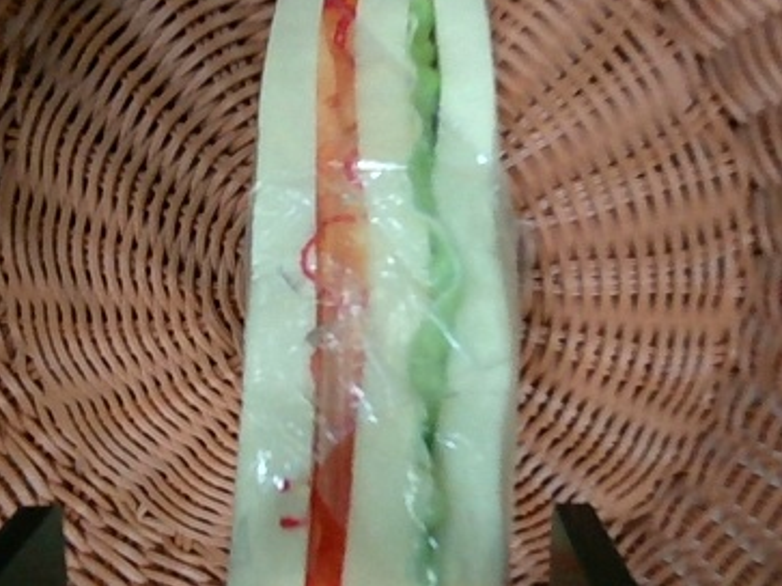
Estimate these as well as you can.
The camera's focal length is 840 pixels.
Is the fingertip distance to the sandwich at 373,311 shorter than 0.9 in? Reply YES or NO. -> NO
